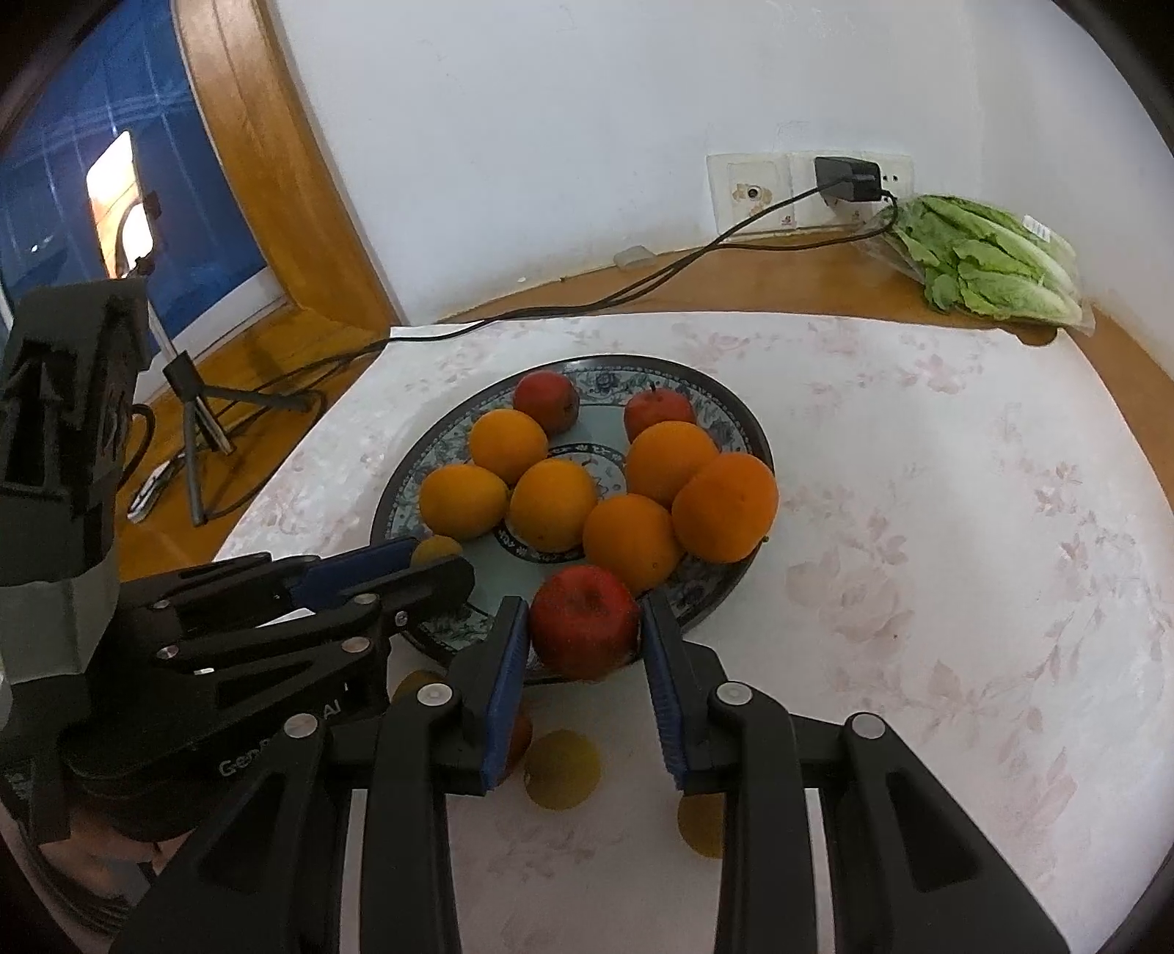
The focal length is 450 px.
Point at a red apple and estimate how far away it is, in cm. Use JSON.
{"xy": [584, 621], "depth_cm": 10.7}
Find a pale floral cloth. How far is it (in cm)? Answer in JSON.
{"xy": [954, 514], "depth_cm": 14.3}
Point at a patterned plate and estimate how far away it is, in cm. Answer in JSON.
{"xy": [727, 412], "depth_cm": 19.2}
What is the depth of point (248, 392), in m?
0.331
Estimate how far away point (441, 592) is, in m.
0.142
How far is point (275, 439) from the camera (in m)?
0.352
